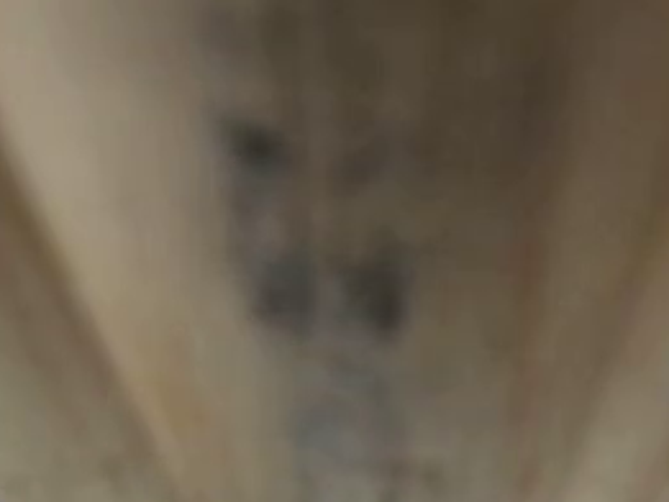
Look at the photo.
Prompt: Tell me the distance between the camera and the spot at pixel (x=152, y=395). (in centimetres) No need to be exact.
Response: The range from the camera to the spot at pixel (x=152, y=395) is 5 cm.

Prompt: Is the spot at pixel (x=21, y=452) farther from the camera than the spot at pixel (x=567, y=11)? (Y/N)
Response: Y

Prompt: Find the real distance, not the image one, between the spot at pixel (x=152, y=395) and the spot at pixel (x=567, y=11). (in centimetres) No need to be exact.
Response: The vector from the spot at pixel (x=152, y=395) to the spot at pixel (x=567, y=11) has a length of 3 cm.

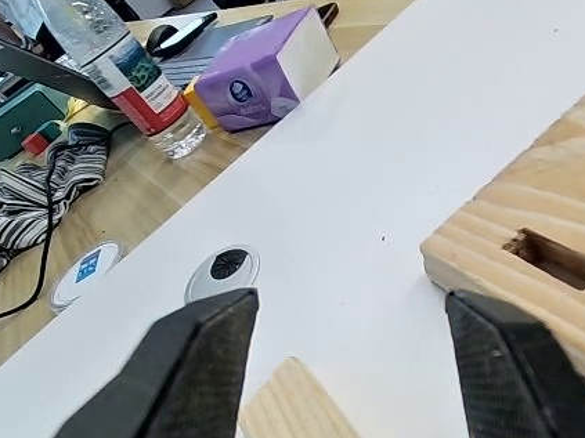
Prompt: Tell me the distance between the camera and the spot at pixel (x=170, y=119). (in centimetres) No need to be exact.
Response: The range from the camera to the spot at pixel (x=170, y=119) is 51 cm.

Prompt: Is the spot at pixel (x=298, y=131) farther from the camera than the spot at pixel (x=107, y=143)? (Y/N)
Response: N

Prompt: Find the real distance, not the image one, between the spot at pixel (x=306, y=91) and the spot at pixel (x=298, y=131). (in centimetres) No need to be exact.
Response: The vector from the spot at pixel (x=306, y=91) to the spot at pixel (x=298, y=131) has a length of 7 cm.

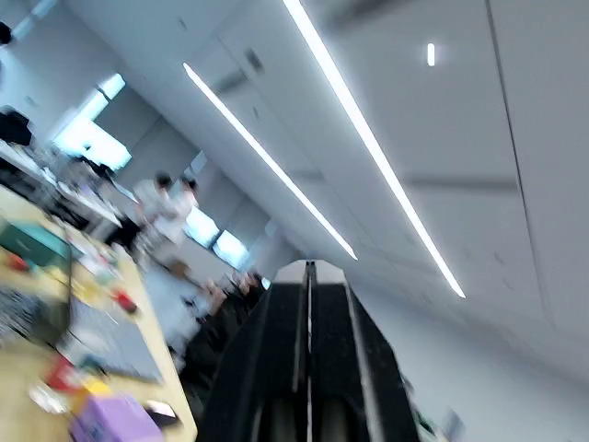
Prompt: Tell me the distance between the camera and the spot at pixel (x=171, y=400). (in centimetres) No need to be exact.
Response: The range from the camera to the spot at pixel (x=171, y=400) is 69 cm.

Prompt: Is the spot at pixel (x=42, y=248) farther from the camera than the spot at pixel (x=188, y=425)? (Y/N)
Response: Y

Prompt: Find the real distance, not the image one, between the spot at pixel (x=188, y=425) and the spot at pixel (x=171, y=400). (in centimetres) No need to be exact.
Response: The vector from the spot at pixel (x=188, y=425) to the spot at pixel (x=171, y=400) has a length of 8 cm.

